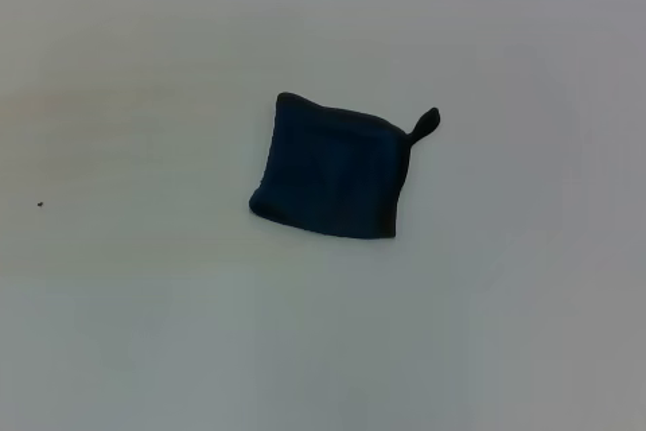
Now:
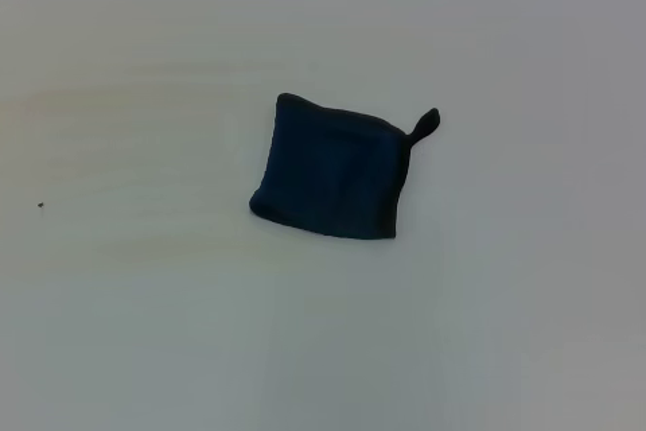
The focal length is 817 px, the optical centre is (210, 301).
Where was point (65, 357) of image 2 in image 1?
[64, 357]
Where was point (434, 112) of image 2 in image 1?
[434, 111]
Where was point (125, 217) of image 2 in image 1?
[125, 217]
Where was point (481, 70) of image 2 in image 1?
[480, 70]
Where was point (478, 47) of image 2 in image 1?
[477, 47]
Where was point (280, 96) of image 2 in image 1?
[280, 95]
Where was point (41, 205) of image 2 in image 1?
[37, 206]
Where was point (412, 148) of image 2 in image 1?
[412, 148]
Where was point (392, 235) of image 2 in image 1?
[392, 234]
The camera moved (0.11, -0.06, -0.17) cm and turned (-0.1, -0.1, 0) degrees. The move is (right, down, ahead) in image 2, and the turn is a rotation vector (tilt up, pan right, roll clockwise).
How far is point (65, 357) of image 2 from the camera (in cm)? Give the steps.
Match in image 1: (64, 357)
Lens distortion: small
Corrected for the turn = (64, 357) rotated by (0.1, 0.1, 0) degrees = (65, 356)
Parallax in y = 356 - 357 = -1 px, too small to triangulate
Depth ≈ 53.7 cm
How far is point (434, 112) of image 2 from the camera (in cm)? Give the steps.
Match in image 1: (434, 111)
Lens distortion: small
Corrected for the turn = (434, 111) rotated by (0.1, 0.1, 0) degrees = (436, 109)
Parallax in y = 109 - 112 = -3 px, too small to triangulate
Depth ≈ 65.3 cm
